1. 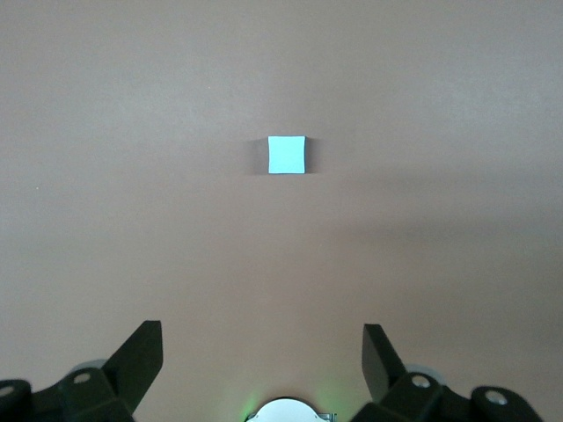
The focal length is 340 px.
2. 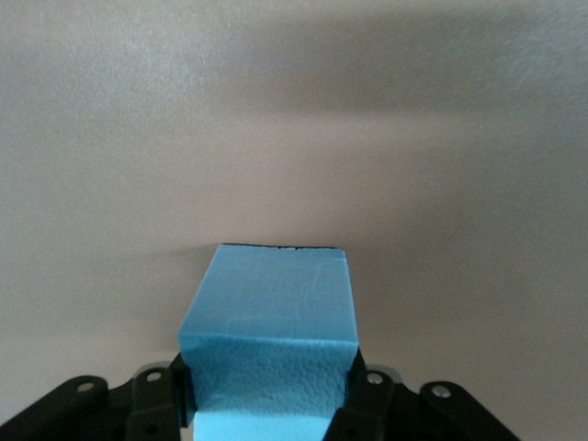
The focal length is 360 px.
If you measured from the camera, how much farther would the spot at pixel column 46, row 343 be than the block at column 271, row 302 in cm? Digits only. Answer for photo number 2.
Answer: 6.6
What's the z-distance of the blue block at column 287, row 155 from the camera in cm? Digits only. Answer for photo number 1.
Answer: 55.9
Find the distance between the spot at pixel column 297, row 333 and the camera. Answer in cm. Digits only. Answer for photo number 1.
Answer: 68.9
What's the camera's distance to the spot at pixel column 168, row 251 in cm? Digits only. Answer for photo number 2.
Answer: 16.6
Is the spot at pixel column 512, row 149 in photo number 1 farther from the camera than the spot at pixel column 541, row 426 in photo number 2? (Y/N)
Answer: Y
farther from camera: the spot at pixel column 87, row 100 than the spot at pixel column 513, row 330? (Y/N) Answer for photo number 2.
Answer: N
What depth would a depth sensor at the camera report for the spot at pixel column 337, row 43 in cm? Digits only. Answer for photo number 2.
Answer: 12.7
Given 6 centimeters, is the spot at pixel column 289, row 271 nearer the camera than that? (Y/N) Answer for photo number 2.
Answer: N
